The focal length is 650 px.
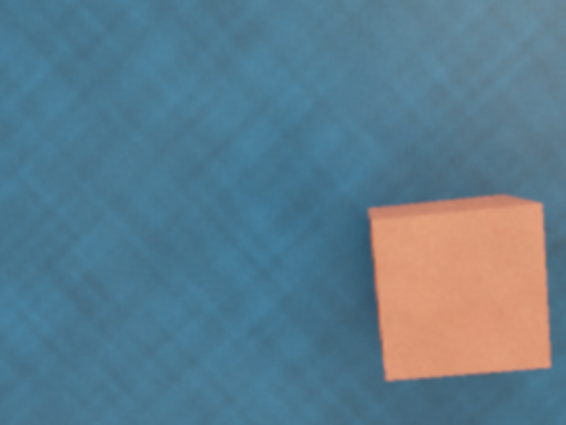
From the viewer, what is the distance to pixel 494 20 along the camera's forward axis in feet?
0.546

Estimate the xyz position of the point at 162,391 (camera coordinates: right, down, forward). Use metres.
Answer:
(-0.034, 0.051, 0.184)

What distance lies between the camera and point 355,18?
170 millimetres

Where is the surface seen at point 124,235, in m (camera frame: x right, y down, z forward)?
(-0.044, 0.007, 0.181)

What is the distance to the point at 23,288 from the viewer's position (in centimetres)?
18.6

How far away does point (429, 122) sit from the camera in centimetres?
17.0

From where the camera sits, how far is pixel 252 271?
178 millimetres

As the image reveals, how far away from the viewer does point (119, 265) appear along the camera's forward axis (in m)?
0.182

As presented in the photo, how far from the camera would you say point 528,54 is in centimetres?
16.6

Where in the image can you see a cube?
(460, 286)

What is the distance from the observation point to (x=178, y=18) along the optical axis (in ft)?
0.574
